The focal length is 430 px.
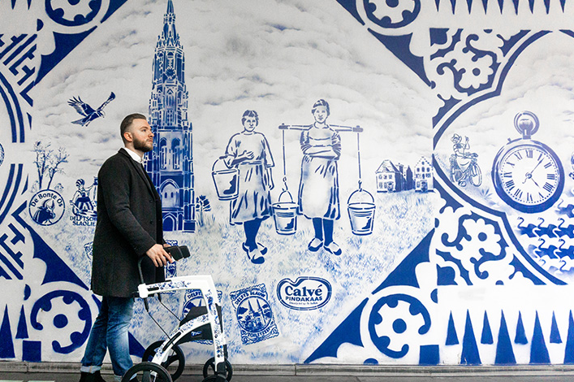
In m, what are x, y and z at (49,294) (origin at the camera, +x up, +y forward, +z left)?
(-0.75, 3.06, 1.72)

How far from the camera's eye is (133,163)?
252 centimetres

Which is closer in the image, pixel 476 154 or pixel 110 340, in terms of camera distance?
pixel 110 340

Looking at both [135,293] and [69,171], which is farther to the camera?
[69,171]

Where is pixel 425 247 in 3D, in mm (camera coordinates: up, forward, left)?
(-413, 3224, -1005)

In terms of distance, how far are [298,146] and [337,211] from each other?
0.56 metres

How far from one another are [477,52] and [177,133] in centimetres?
232

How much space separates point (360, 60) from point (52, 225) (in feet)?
8.46

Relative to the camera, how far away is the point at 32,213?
10.2 ft

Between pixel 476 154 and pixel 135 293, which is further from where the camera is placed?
pixel 476 154

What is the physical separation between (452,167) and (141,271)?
2.31m

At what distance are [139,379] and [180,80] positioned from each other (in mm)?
2085

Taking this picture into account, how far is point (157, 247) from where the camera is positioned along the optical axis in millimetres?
2303

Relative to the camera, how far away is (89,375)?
8.23 feet

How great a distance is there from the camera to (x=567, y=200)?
3.33 m

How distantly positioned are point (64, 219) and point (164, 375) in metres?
1.54

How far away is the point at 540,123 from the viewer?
3.36 meters

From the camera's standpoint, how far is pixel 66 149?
3.15 metres

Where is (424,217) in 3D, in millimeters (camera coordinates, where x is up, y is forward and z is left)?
(-194, 3243, -1004)

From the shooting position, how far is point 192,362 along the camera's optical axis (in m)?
3.04

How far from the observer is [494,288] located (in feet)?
10.6
